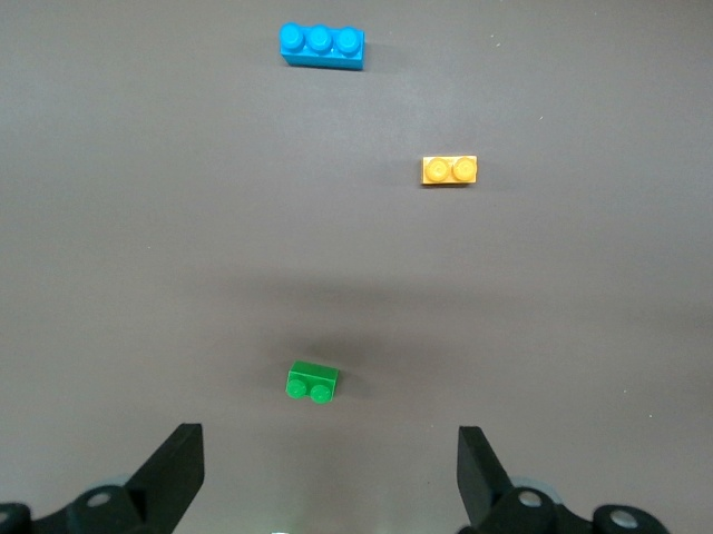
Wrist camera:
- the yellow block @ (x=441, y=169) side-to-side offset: right by 10 cm
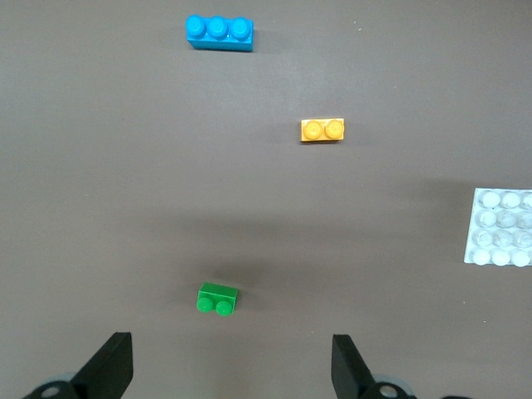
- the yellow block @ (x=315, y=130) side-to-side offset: right by 10 cm
